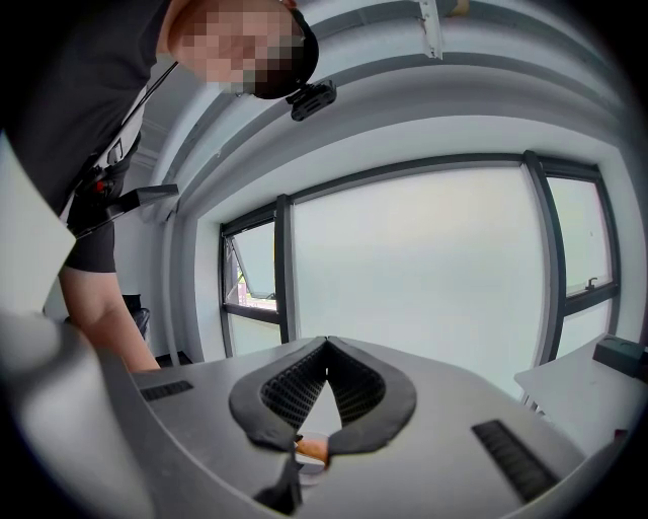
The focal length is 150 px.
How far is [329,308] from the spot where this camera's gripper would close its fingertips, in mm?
863

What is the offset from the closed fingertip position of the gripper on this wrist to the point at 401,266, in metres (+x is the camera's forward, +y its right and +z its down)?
(0.654, 0.403, -0.018)

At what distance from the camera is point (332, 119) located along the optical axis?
58.3cm

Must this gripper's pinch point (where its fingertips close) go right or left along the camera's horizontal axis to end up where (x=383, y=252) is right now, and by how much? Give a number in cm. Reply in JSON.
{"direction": "right", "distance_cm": 31.7}

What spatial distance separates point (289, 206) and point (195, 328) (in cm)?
147.1

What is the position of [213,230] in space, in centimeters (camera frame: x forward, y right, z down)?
(133.2, -114.3, -29.1)

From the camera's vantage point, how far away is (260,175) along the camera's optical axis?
77.6 centimetres

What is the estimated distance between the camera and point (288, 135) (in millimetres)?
702

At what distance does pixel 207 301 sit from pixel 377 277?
1.513 meters

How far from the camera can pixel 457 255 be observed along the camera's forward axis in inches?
25.02

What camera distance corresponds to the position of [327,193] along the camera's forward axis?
0.944 meters

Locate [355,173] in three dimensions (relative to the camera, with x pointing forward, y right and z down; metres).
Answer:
(0.811, 0.171, -0.494)

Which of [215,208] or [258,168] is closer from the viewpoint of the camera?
[258,168]

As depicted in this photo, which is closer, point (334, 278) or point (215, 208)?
point (334, 278)

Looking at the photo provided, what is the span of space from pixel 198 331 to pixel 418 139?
211.0 centimetres

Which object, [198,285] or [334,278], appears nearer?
[334,278]

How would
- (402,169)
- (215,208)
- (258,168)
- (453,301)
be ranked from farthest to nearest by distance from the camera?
(215,208) > (258,168) > (402,169) > (453,301)

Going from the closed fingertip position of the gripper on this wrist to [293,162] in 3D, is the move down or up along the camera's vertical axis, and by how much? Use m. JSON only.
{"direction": "up", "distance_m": 0.541}

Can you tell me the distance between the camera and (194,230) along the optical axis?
3.969ft

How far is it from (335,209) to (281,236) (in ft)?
1.304

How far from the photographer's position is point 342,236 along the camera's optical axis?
2.989 ft

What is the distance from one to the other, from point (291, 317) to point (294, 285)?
0.219 metres

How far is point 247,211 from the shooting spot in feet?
3.970

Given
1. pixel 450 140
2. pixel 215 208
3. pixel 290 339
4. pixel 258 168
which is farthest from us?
pixel 215 208

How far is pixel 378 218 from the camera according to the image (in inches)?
32.37

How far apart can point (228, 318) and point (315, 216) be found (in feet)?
4.442

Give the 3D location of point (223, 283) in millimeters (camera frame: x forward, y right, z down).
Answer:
(1368, -1038, 241)
